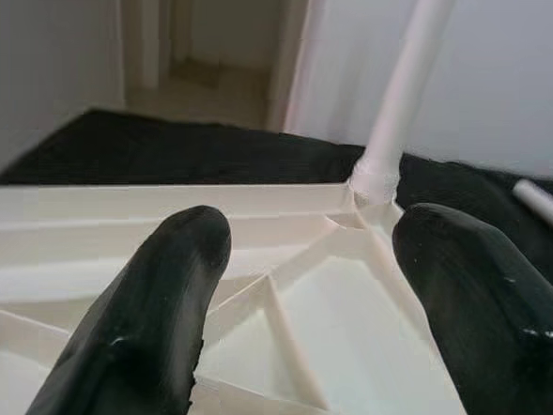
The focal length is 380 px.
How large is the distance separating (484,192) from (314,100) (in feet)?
0.93

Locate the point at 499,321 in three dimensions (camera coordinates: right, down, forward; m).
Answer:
(0.037, 0.019, 0.061)

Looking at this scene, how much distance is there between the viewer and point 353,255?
354mm

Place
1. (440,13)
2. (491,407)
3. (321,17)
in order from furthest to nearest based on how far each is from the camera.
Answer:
(321,17), (440,13), (491,407)

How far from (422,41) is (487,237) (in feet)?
0.93

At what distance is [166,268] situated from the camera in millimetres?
69

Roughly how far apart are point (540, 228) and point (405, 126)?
287 mm

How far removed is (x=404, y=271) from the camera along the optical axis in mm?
98

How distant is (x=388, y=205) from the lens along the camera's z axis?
0.37 meters

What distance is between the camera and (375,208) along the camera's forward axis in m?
0.36

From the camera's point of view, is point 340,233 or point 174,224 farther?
point 340,233

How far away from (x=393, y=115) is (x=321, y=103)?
234 mm

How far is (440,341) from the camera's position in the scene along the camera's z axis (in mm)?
79

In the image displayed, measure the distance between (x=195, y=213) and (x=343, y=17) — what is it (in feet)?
1.63

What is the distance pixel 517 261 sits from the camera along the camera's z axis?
6.6 centimetres

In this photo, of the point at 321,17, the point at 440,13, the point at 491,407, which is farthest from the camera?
the point at 321,17

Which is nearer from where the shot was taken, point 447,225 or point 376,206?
point 447,225

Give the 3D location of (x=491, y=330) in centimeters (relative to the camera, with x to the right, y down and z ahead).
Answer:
(3.6, 2.1, 6.3)

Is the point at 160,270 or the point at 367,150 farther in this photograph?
the point at 367,150

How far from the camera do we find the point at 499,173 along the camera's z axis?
23.85 inches

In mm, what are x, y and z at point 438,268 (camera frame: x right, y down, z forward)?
(34, 13, 80)

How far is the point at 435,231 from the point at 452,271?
11 mm

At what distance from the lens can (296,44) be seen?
544mm
